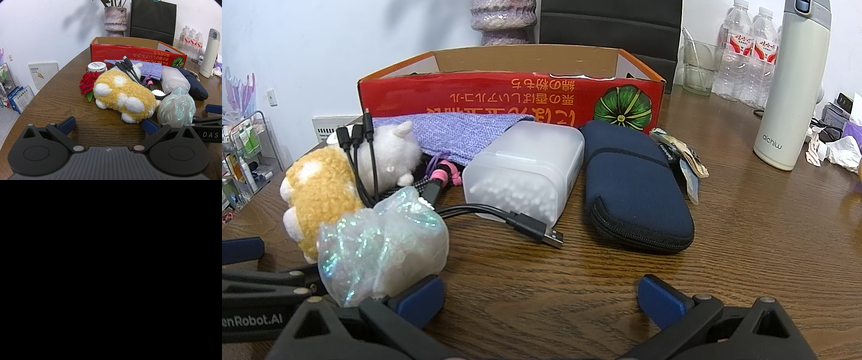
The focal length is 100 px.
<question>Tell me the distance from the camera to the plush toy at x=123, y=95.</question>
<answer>about 13.1 centimeters</answer>
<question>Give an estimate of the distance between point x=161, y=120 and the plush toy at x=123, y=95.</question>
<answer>about 6.1 centimeters</answer>
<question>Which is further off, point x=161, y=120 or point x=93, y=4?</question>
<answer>point x=93, y=4</answer>
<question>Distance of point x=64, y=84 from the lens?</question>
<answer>about 23.4 centimeters</answer>
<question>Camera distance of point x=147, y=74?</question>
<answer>about 21.9 centimeters</answer>
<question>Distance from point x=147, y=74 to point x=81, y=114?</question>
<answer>about 16.1 centimeters</answer>
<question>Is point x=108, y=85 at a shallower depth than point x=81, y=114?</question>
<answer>yes</answer>
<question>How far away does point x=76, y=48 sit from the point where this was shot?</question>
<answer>about 68.7 centimeters</answer>
